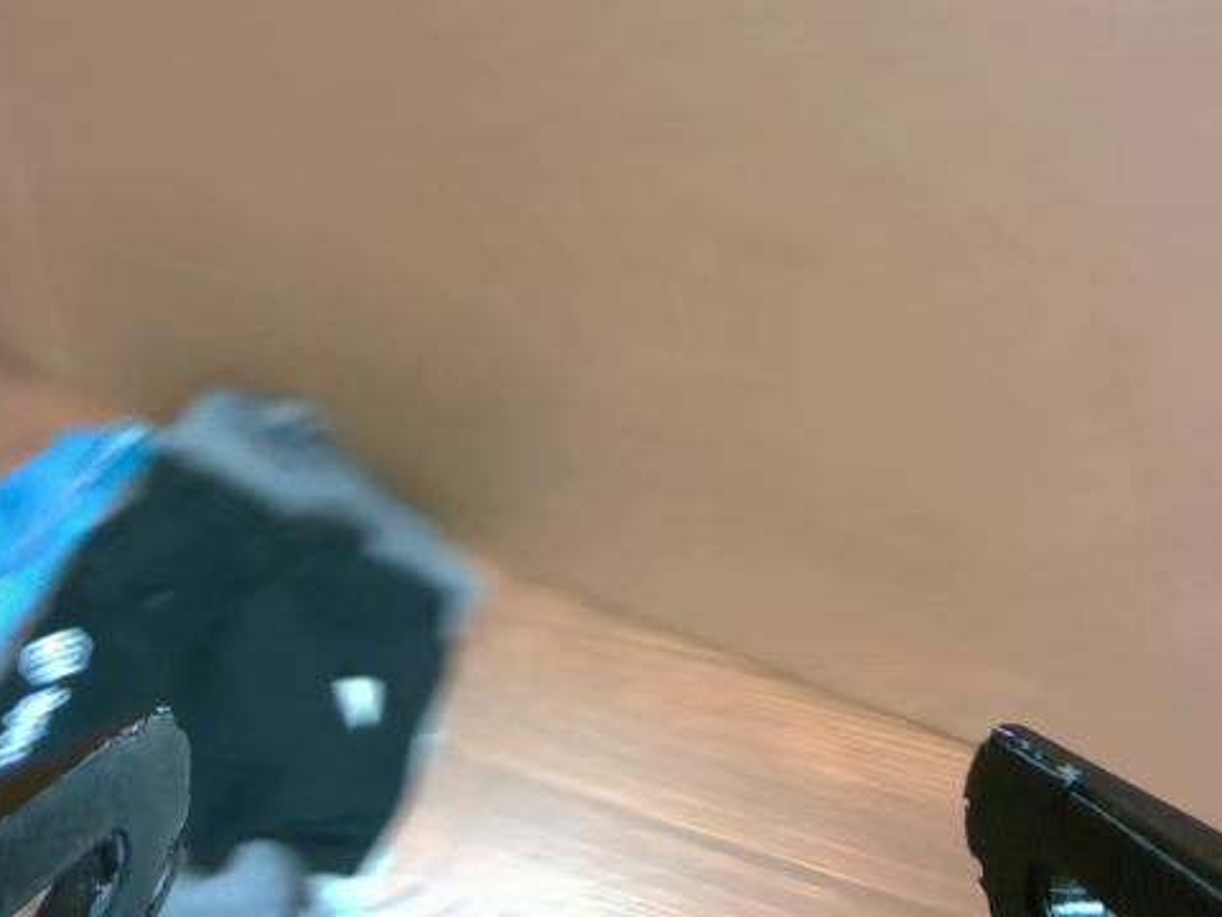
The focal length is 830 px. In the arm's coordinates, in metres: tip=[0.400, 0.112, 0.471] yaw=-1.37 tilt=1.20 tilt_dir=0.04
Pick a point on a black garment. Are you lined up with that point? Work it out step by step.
Black garment: pixel (232, 602)
Spot straight below the gripper: below the image
Error right in the image ≈ -0.060 m
Error up in the image ≈ 0.204 m
Image right, in the arm's axes = (cos(yaw), sin(yaw)) = (cos(-1.37), sin(-1.37)) = (0.199, -0.980)
Image up, in the arm's axes = (-sin(yaw), cos(yaw)) = (0.980, 0.199)
Move = error right × image right + error up × image up = -0.060 × (0.199, -0.980) + 0.204 × (0.980, 0.199) = (0.188, 0.099) m
New position = tip + move = (0.400, 0.112) + (0.188, 0.099) = (0.588, 0.211) m
Distance to move = √(0.188² + 0.099²) = 0.212 m
Lined up (within 0.02 m)? 0.212 ≥ 0.02, so no
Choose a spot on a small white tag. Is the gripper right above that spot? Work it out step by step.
Small white tag: pixel (357, 691)
Spot straight below the gripper: below the image
Error right in the image ≈ 0.020 m
Error up in the image ≈ 0.177 m
Image right, in the arm's axes = (cos(yaw), sin(yaw)) = (cos(-1.37), sin(-1.37)) = (0.199, -0.980)
Image up, in the arm's axes = (-sin(yaw), cos(yaw)) = (0.980, 0.199)
Move = error right × image right + error up × image up = 0.020 × (0.199, -0.980) + 0.177 × (0.980, 0.199) = (0.177, 0.016) m
New position = tip + move = (0.400, 0.112) + (0.177, 0.016) = (0.577, 0.128) m
Distance to move = √(0.177² + 0.016²) = 0.178 m
Lined up (within 0.02 m)? 0.178 ≥ 0.02, so no
